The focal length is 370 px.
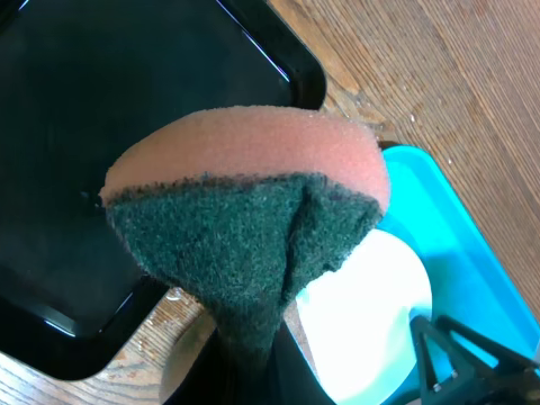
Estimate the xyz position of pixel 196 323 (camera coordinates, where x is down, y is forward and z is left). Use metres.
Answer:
(0.097, 0.290, 0.060)

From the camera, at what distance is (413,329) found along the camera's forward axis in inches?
13.92

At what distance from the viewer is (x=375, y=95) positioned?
314 millimetres

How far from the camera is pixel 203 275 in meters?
0.064

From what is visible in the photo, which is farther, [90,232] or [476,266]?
[476,266]

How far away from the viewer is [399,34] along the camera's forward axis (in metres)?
0.313

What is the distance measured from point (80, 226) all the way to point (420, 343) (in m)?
0.307

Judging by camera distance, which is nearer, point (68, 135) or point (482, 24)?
point (68, 135)

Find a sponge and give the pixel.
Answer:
[260, 169]

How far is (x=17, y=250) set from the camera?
23.6 centimetres

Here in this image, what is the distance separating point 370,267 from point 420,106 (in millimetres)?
151

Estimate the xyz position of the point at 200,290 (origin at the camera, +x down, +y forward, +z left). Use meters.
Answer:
(0.016, 0.066, 0.013)

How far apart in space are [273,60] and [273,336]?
237 mm

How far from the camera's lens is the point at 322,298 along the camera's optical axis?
32.4 centimetres

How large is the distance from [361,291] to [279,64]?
21.0cm

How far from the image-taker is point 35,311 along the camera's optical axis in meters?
0.247

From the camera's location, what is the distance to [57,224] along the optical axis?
243 millimetres

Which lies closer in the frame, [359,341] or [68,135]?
[68,135]
